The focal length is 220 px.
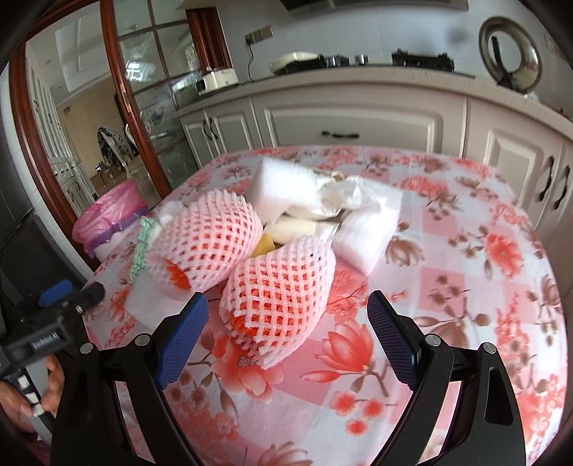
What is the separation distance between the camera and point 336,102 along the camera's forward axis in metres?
0.54

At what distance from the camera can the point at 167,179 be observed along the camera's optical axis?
139.1cm

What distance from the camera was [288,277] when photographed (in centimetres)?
16.9

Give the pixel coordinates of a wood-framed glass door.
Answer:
(144, 89)

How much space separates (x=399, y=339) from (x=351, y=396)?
0.10m

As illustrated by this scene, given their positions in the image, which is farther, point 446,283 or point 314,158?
point 314,158

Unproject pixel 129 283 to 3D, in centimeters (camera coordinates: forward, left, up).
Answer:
(29.0, 26.3, -7.6)

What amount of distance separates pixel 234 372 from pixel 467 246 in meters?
0.30

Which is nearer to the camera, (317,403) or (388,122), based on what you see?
(317,403)

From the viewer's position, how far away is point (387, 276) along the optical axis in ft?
0.70

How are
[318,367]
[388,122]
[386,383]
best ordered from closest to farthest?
[386,383]
[318,367]
[388,122]

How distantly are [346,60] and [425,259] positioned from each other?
0.90m

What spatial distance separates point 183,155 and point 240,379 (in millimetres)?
1666

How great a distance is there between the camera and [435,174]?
0.34 meters

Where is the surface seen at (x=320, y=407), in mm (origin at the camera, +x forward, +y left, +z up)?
(135, -25, -134)

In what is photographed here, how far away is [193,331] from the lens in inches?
3.83

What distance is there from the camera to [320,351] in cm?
17.3

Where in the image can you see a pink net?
[283, 282]

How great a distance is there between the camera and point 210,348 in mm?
192

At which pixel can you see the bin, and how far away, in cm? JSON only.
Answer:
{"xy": [110, 219], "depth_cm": 38.8}
